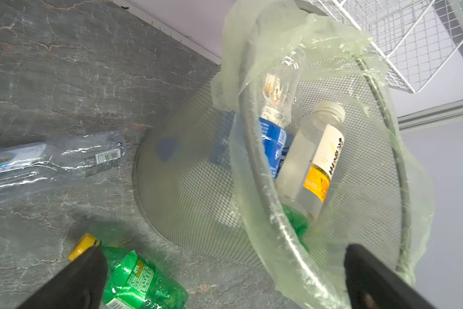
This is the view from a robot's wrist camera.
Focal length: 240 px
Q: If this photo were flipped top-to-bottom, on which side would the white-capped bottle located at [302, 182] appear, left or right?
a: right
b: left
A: a: right
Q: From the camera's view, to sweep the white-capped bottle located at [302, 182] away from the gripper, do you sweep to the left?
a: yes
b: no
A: b: no
